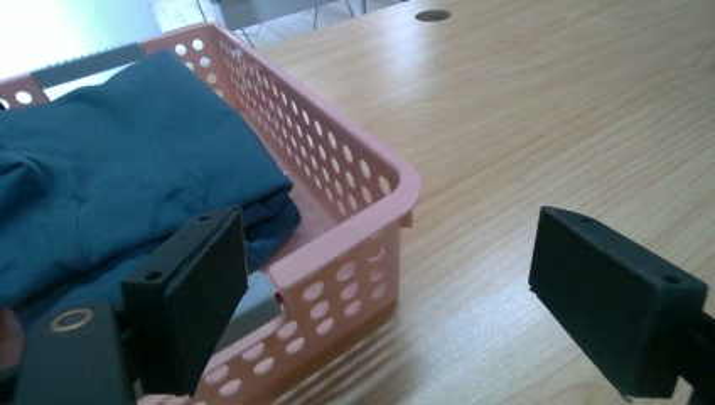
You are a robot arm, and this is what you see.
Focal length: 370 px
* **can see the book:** NO
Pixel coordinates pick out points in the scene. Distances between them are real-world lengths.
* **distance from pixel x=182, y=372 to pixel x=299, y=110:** 17 centimeters
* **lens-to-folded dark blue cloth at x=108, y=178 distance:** 21 centimeters
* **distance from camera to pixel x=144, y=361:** 7 centimeters
